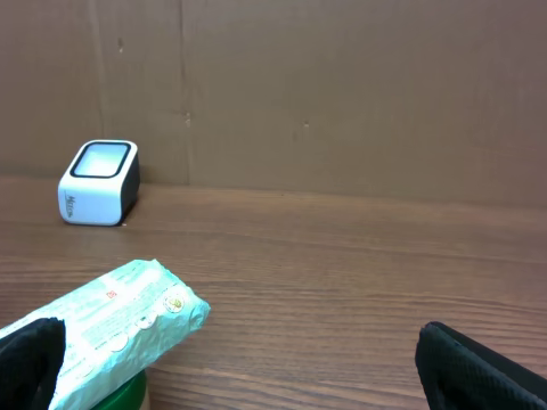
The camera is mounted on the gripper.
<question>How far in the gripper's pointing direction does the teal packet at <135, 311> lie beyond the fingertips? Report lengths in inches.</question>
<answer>roughly 3.5 in</answer>
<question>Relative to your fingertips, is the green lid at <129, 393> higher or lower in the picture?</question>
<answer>lower</answer>
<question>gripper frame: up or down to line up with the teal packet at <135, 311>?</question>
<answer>down</answer>
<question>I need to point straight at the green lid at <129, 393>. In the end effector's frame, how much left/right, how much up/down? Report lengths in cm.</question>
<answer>6.1 cm to the left / 10.4 cm down</answer>
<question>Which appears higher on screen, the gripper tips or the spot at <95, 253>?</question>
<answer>the spot at <95, 253></answer>
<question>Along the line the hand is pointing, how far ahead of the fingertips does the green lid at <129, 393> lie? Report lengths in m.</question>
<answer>roughly 0.065 m</answer>
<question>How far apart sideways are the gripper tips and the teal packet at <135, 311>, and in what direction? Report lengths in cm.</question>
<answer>6.0 cm to the left</answer>
